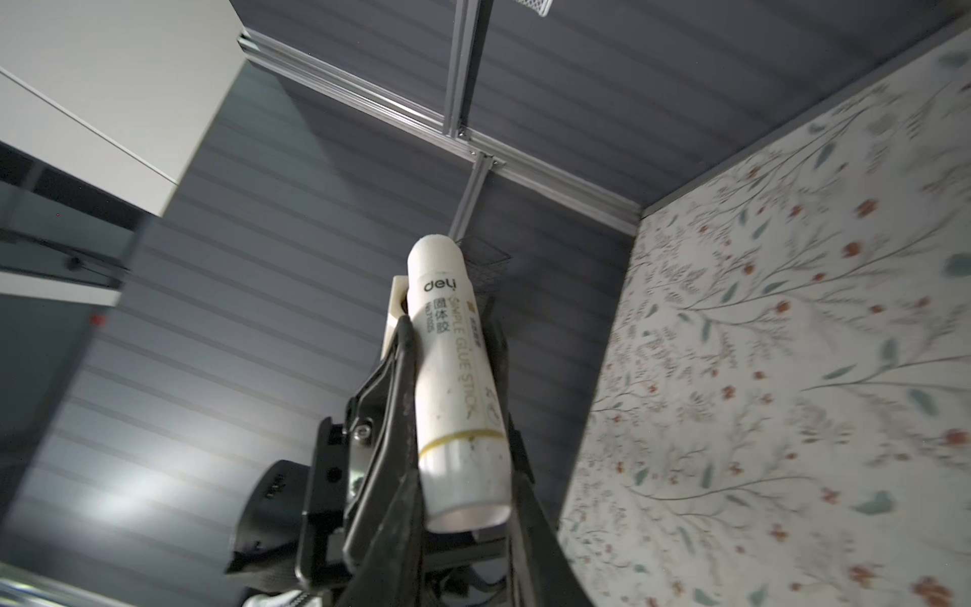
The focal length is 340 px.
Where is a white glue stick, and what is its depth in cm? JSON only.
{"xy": [463, 443], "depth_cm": 8.5}
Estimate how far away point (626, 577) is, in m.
0.44
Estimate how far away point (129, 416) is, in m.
0.63
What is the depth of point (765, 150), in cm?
47.1
